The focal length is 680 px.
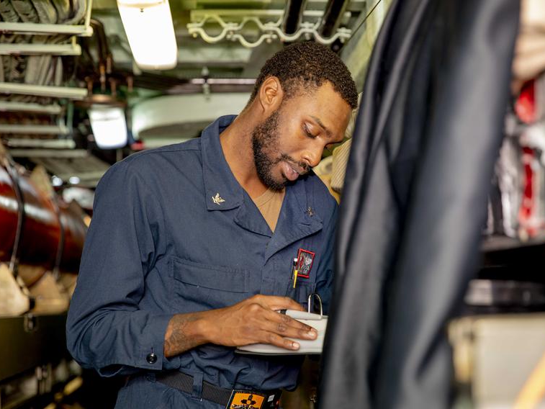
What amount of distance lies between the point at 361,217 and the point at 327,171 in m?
2.03

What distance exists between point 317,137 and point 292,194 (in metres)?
0.22

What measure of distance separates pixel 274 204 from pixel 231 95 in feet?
9.22

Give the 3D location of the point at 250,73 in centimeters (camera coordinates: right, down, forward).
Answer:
(-16, -99, 516)

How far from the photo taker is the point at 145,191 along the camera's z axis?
2.05 metres

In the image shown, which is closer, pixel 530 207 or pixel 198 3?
pixel 530 207

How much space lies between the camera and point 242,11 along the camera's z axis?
404 centimetres

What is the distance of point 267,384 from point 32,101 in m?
3.20

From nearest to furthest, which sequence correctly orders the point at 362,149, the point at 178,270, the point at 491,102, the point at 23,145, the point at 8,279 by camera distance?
the point at 491,102 → the point at 362,149 → the point at 178,270 → the point at 8,279 → the point at 23,145

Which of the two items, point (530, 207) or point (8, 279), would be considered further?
point (8, 279)

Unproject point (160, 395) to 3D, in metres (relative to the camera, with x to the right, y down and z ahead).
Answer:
(-0.32, 0.55, 1.98)

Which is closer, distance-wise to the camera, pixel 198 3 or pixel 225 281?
pixel 225 281

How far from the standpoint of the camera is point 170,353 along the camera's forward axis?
1.90m

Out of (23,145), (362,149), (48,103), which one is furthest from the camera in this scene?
(23,145)

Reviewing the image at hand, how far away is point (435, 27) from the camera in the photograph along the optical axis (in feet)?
2.93

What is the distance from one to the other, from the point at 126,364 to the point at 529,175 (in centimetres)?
134

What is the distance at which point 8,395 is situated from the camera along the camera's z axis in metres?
3.93

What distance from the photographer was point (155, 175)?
2.09 meters

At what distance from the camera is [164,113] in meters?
5.22

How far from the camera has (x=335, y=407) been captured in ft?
3.05

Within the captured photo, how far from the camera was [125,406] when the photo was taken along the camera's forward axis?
80.2 inches

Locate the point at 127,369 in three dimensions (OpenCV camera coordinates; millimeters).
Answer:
(-413, 470, 1959)

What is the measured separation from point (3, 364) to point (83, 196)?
4831 mm
